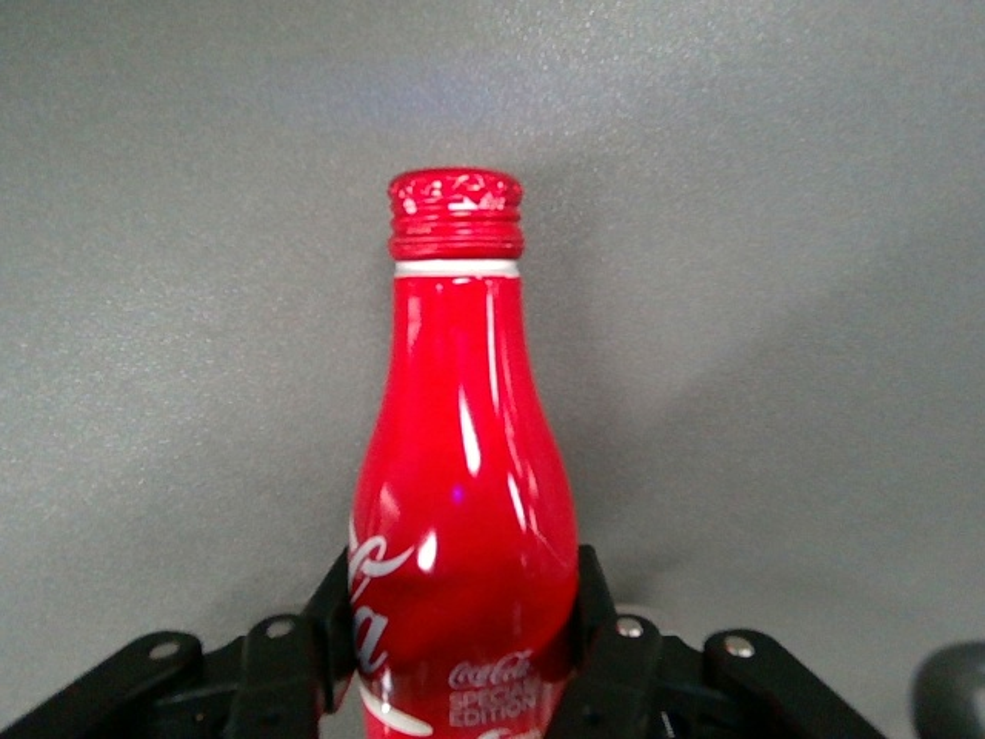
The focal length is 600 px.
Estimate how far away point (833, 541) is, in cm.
16.4
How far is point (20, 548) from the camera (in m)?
0.158
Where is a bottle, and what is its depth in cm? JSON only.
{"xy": [464, 539], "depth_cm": 11.6}
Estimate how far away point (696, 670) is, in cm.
10.0
